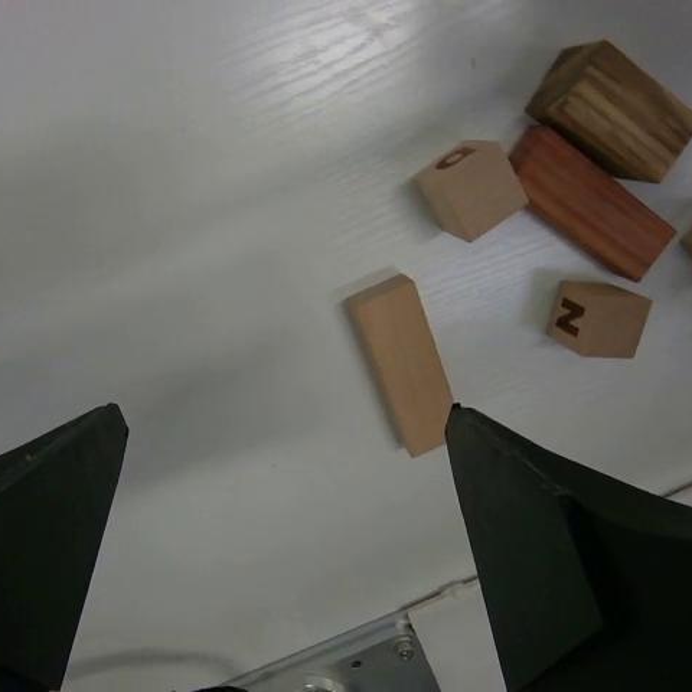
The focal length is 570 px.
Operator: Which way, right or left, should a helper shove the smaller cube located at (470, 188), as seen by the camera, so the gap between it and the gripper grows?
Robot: right
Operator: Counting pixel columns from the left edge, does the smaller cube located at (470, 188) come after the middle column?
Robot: yes
